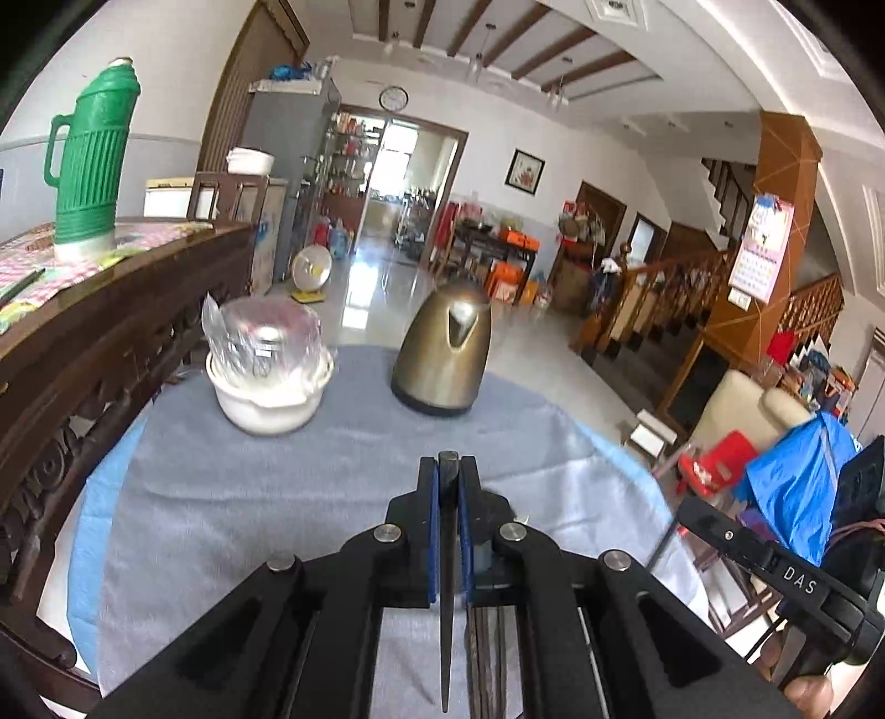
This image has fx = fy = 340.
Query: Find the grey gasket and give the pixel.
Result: Not in frame.
Query: grey woven tablecloth visible?
Result: Yes.
